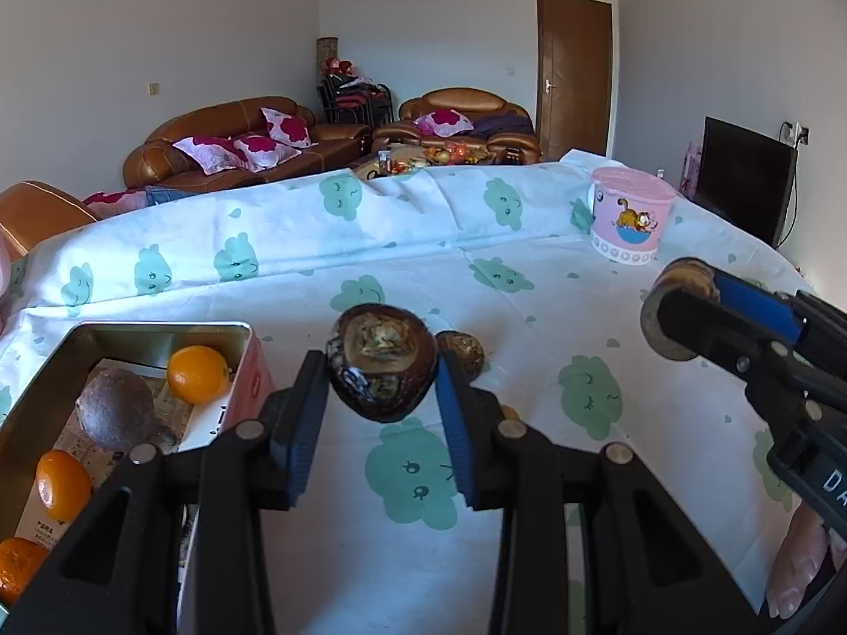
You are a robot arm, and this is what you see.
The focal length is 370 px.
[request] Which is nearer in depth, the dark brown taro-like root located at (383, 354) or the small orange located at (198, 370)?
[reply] the dark brown taro-like root
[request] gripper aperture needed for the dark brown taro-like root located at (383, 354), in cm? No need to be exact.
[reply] approximately 4 centimeters
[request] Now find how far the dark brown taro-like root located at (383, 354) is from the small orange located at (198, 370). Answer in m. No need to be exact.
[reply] approximately 0.13 meters
